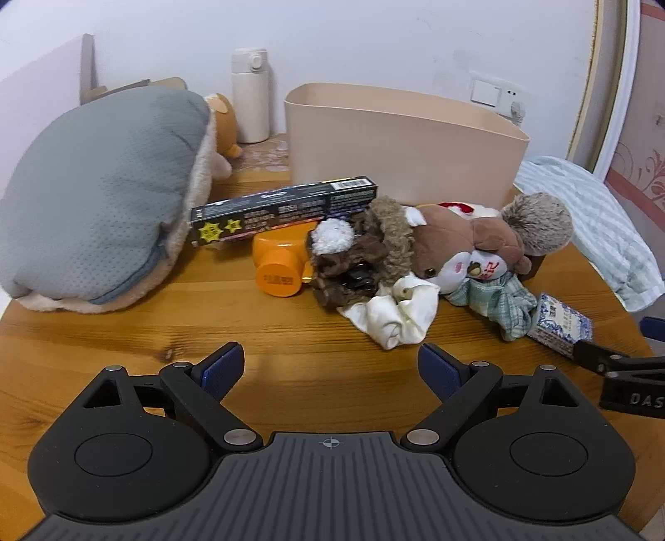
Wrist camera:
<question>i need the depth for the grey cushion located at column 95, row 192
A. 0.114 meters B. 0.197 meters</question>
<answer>B</answer>
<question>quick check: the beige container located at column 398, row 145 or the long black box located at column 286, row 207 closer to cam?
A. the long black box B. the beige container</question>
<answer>A</answer>
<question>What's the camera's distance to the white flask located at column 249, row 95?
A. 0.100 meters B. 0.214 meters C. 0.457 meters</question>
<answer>C</answer>
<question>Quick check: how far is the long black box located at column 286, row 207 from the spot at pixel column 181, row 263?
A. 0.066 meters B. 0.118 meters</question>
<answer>B</answer>
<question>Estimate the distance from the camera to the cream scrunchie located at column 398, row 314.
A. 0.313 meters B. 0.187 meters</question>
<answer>B</answer>
